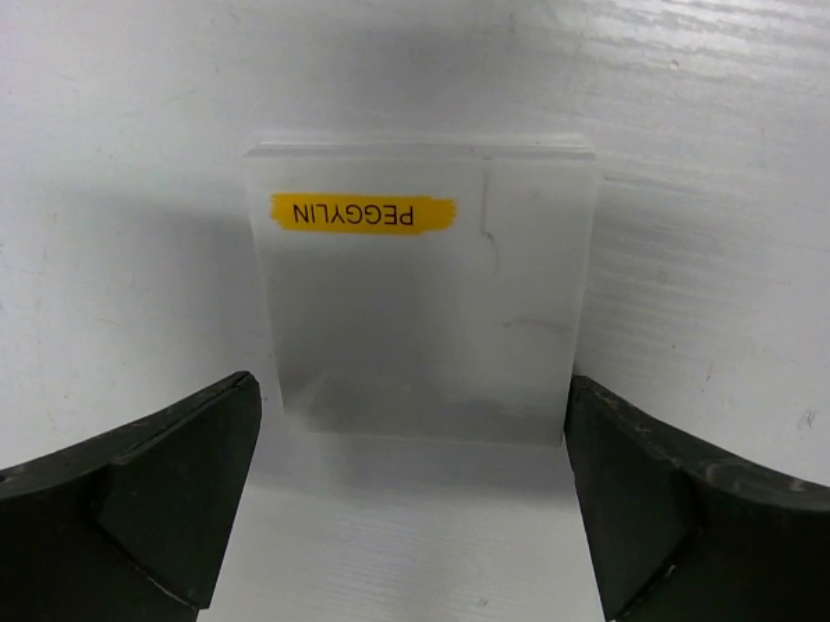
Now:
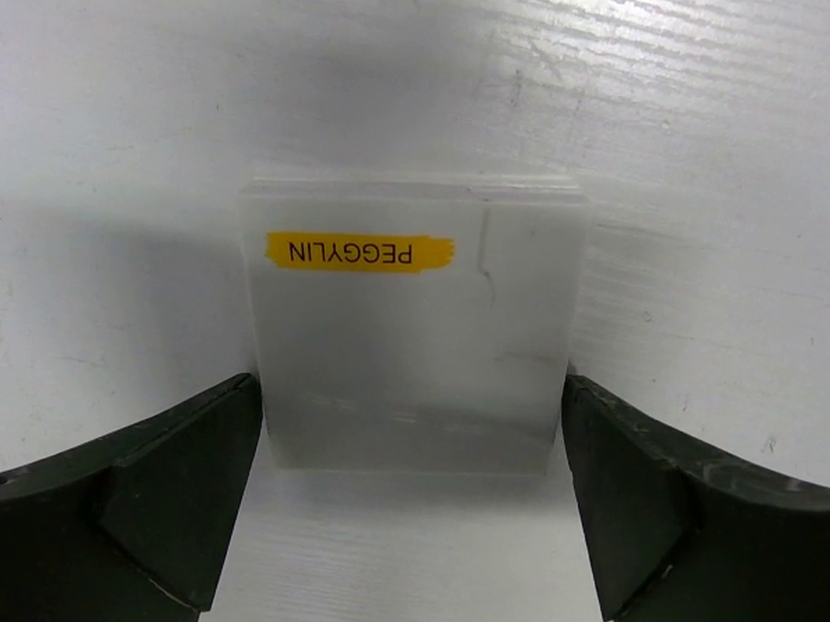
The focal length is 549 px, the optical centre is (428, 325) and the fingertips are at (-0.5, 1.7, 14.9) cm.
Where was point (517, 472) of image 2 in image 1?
[528, 438]
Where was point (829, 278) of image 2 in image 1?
out of view
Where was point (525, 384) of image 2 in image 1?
[533, 352]
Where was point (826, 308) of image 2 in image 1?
out of view
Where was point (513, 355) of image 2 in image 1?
[519, 321]
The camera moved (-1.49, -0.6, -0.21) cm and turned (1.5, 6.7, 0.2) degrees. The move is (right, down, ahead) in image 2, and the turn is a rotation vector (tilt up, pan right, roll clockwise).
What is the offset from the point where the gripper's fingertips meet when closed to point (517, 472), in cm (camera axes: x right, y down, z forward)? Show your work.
Match in image 1: (528, 438)
Lens distortion: small
Corrected for the turn = (528, 438) rotated by (-1.5, -6.7, -0.2) degrees = (464, 451)
Disparity in x = 464 - 517 = -53 px
Pixels from centre = 464 - 428 = 36 px
Depth = (focal length · move right - pixels from centre · move ahead) / disparity = (549 · (-1.49) - 36 · (-0.21)) / (-53) = (-818.01 - (-7.56)) / (-53) = -810.45 / (-53) = 15.3 cm
Right of the camera = (x - centre x) · depth / focal length = (517 - 428) · 15.3 / 549 = 2.5 cm
Down from the camera = (y - centre y) · depth / focal length = (472 - 325) · 15.3 / 549 = 4.1 cm
Offset = (right, down, depth) - fingertips = (2.5, 4.1, 15.3) - (-0.5, 1.7, 14.9) = (3.0, 2.4, 0.4) cm
Between the fingers? no
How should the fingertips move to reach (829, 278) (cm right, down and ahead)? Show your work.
Match in image 1: out of view, so can't triangulate
Depth by eye ≈ 13.4 cm
Right of the camera = (x - centre x) · depth / focal length = (829 - 428) · 13.4 / 549 = 9.8 cm
Down from the camera = (y - centre y) · depth / focal length = (278 - 325) · 13.4 / 549 = -1.1 cm
Offset = (right, down, depth) - fingertips = (9.8, -1.1, 13.4) - (-0.5, 1.7, 14.9) = (10.3, -2.8, -1.5) cm
Between the fingers? no
